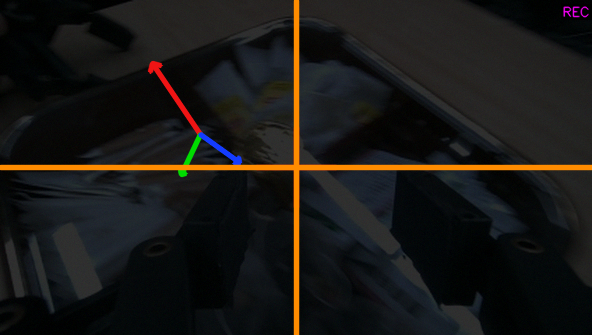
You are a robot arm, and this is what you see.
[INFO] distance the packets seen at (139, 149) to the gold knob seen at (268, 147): 10.3 cm.
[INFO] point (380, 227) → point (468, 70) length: 25.3 cm.
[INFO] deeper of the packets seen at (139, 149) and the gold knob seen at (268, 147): The packets.
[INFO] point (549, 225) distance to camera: 16.5 cm.
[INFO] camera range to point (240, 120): 22.4 cm.
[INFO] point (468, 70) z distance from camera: 32.4 cm.
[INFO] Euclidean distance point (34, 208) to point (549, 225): 28.1 cm.
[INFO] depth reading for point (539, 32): 150.3 cm.
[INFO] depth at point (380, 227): 16.4 cm.
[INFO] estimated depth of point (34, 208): 16.3 cm.
